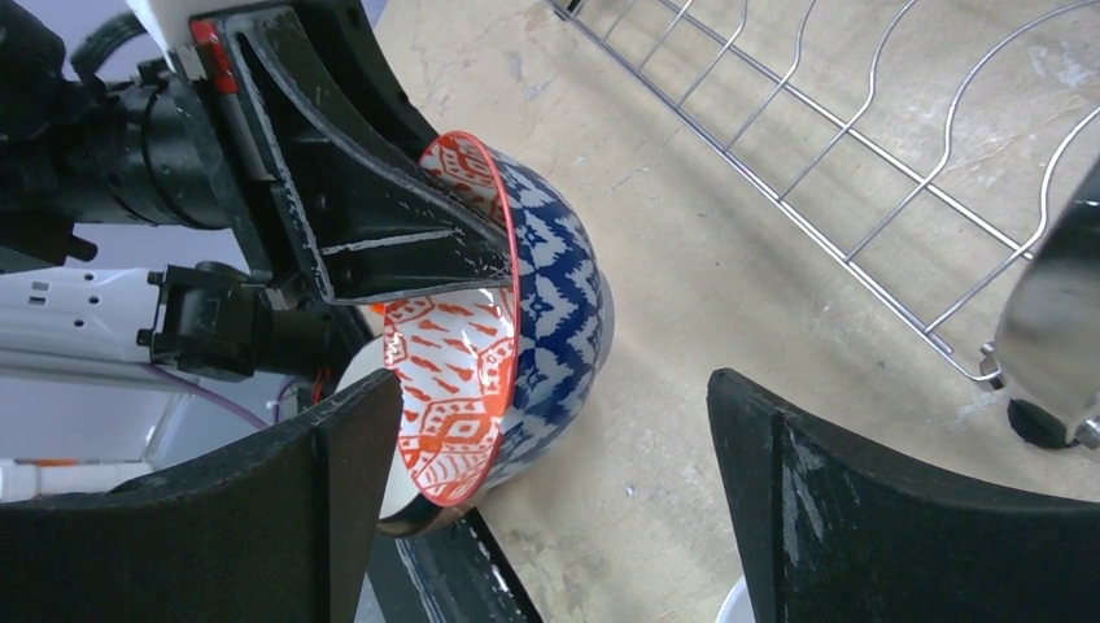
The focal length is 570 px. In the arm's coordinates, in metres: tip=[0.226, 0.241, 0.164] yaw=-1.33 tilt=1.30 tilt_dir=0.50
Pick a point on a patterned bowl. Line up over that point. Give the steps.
Patterned bowl: at (494, 351)
Going straight down, the gripper lands at: (566, 381)
Error right in the image ≈ -0.063 m
Error up in the image ≈ 0.025 m
Image right, in the arm's axes = (cos(yaw), sin(yaw)) = (cos(-1.33), sin(-1.33)) = (0.238, -0.971)
Image up, in the arm's axes = (-sin(yaw), cos(yaw)) = (0.971, 0.238)
Move = error right × image right + error up × image up = -0.063 × (0.238, -0.971) + 0.025 × (0.971, 0.238) = (0.009, 0.067) m
New position = tip + move = (0.226, 0.241) + (0.009, 0.067) = (0.235, 0.308) m
Distance to move = √(0.009² + 0.067²) = 0.068 m
Lined up before moving (within 0.02 m)? 0.068 ≥ 0.02, so no
